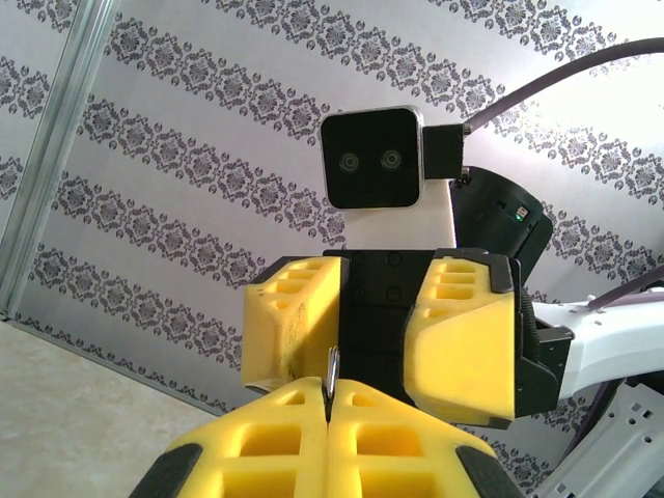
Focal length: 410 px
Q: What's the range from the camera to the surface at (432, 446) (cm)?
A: 6.4 cm
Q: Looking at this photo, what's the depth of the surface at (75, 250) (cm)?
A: 69.5 cm
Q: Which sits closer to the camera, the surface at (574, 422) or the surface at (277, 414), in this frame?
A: the surface at (277, 414)
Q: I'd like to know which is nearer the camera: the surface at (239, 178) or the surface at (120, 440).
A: the surface at (120, 440)
